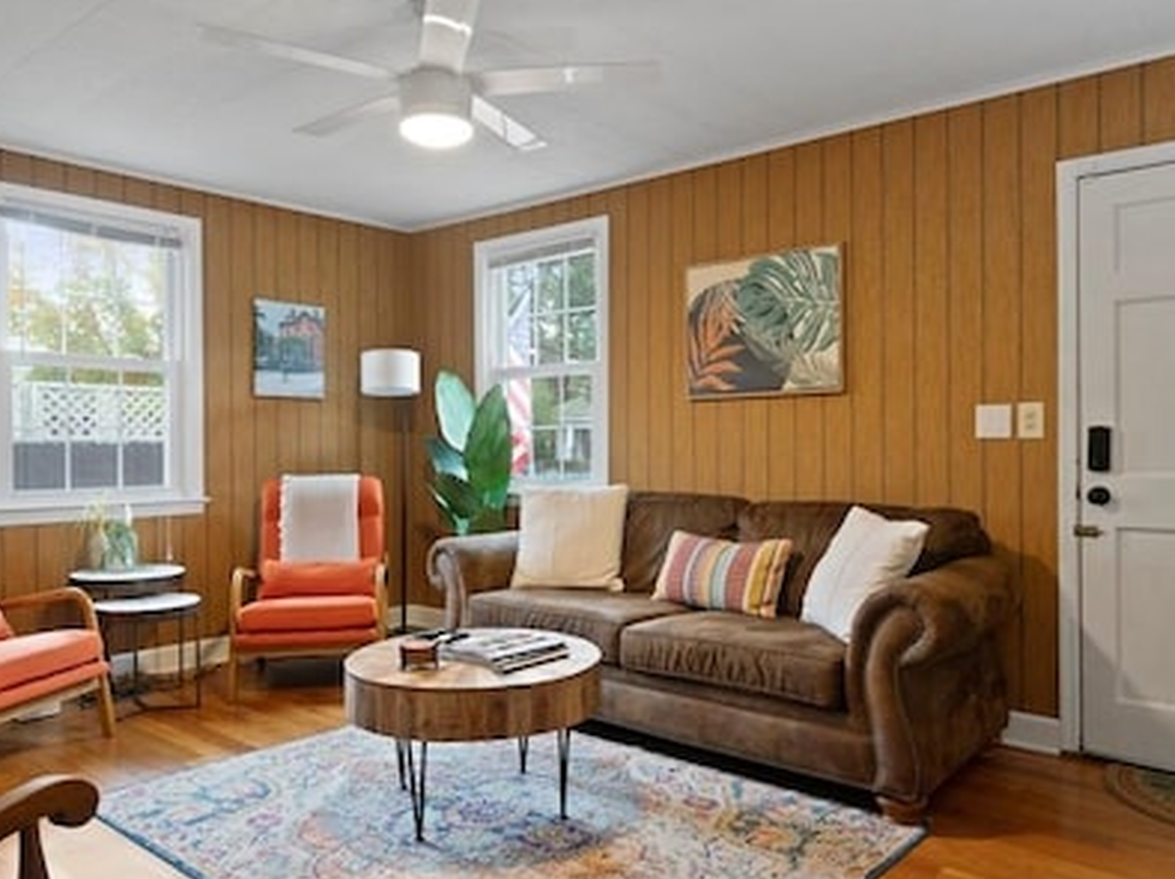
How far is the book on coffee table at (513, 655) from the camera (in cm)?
284.6
